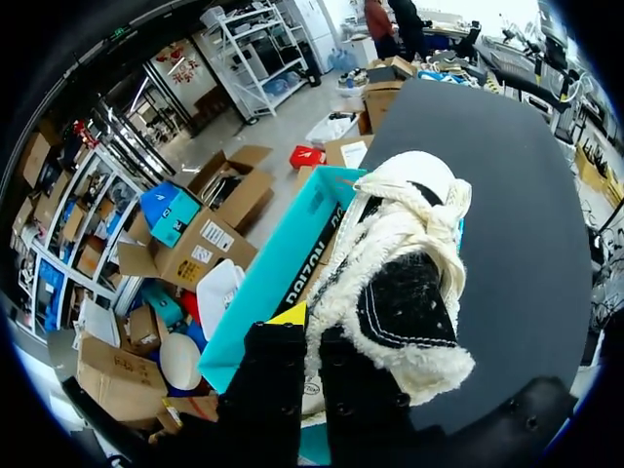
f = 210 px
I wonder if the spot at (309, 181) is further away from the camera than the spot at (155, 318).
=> no
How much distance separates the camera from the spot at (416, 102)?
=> From where the picture was taken, the spot at (416, 102) is about 22.0 inches away.
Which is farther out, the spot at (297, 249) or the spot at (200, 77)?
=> Of the spot at (297, 249) and the spot at (200, 77), the one sitting further away is the spot at (200, 77).
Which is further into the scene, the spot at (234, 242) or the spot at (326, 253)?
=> Ranking the spot at (234, 242) and the spot at (326, 253) by depth, the farther comes out as the spot at (234, 242).
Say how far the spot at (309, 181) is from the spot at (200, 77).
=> distance from the spot at (309, 181) to the spot at (200, 77) is roughly 124.1 inches
